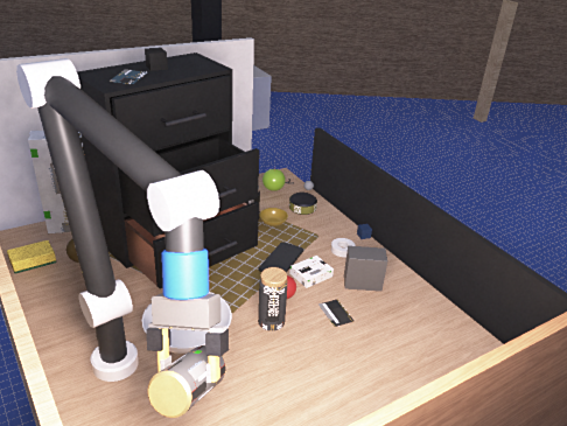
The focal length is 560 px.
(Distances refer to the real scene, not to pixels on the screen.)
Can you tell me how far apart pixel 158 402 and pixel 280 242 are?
0.839m

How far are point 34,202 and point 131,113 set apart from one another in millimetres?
782

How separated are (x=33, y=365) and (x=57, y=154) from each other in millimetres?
382

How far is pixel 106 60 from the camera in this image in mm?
1752

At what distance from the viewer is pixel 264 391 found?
3.666 ft

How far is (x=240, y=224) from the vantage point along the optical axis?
4.753 ft

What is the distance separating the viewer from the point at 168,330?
831mm

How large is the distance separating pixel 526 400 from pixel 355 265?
1.853ft

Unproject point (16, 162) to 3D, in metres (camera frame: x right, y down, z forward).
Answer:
(-0.806, -0.150, 1.760)

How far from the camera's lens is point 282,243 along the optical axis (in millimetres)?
1551

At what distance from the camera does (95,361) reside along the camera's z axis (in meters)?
1.121

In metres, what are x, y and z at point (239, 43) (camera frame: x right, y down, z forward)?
(-0.147, -0.574, 1.951)

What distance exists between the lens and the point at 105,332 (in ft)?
3.525

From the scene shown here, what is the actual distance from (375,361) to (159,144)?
69.4 cm

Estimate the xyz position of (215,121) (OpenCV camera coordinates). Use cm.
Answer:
(-16.7, -22.3, 140.8)

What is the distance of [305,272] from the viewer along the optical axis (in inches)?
55.69

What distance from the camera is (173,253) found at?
77.5cm
